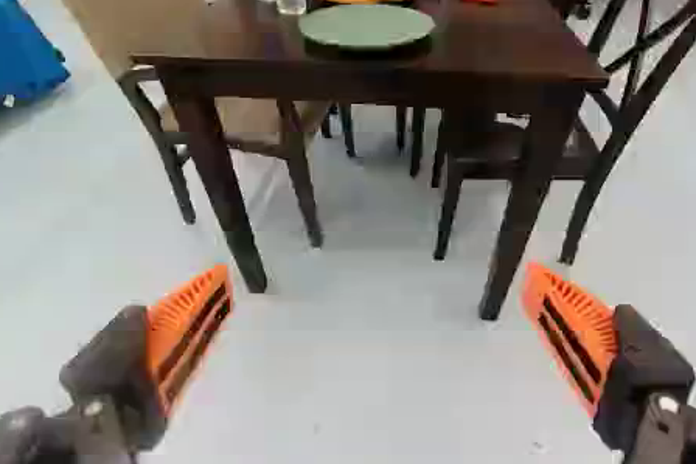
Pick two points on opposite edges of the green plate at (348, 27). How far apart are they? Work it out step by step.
Real size ≈ 24.5 cm
Opposite edges: (300, 27), (434, 27)
Size in pixels = 434 - 300 = 134 px
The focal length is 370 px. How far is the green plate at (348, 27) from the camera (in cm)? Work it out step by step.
Distance = focal length · real size / size in pixels = 370 · 24.5 / 134 = 67.6 cm
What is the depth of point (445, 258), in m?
1.182
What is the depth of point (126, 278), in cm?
112.2
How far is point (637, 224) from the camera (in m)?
1.296
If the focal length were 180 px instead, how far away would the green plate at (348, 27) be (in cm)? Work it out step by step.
Distance = focal length · real size / size in pixels = 180 · 24.5 / 134 = 32.9 cm
